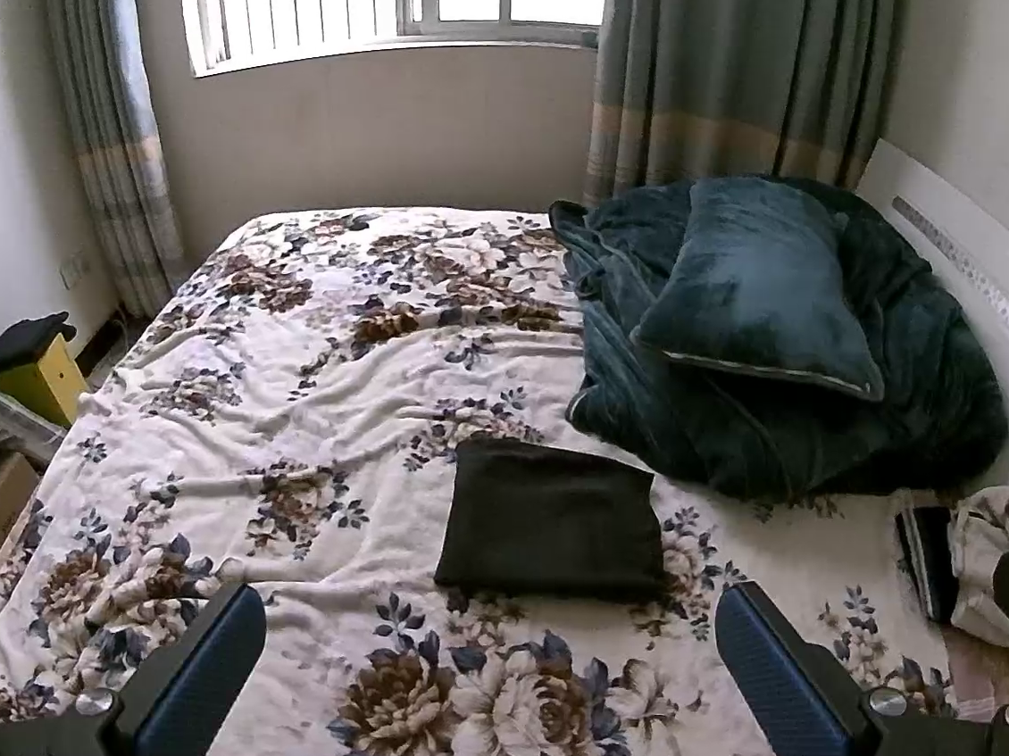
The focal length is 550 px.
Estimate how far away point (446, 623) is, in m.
0.656
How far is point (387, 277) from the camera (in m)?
1.123
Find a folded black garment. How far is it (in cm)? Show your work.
Pixel: (551, 518)
Endpoints: (448, 514), (660, 524)
Apparent size = sqrt((660 - 448)**2 + (524 - 514)**2) = 212 px
Actual size ~ 29.9 cm
Depth = focal length * actual size / apparent size = 550 * 29.9 / 212 = 77.6 cm
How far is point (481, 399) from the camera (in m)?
0.921
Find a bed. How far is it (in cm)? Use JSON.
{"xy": [271, 387], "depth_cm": 89.1}
